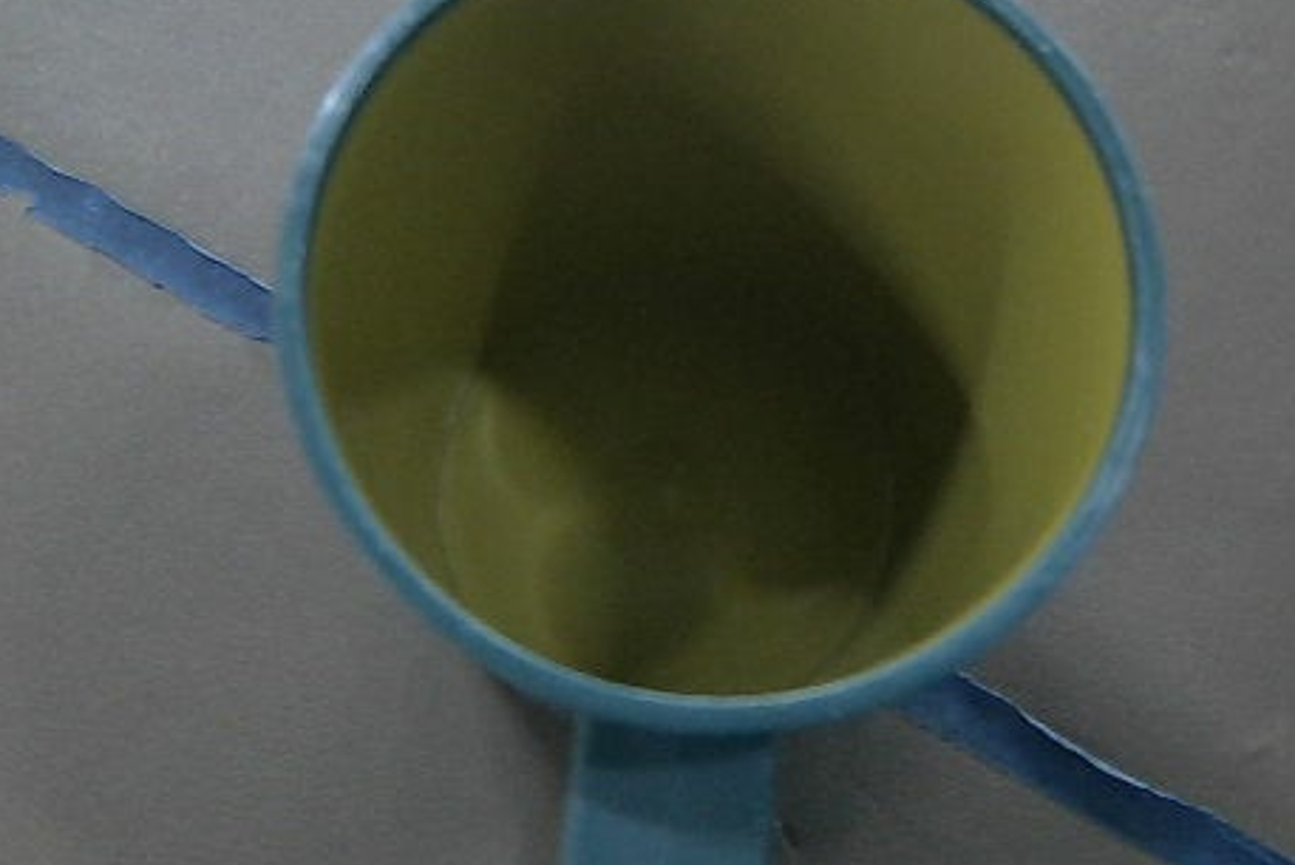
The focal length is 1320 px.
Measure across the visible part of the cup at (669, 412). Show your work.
True span ~ 8.0 cm
Edges: (384, 565), (1132, 167)
Apparent span = sqrt((1132 - 384)**2 + (565 - 167)**2) = 847 px
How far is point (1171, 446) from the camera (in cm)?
22.1
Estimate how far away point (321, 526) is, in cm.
20.3
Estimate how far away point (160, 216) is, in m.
0.221
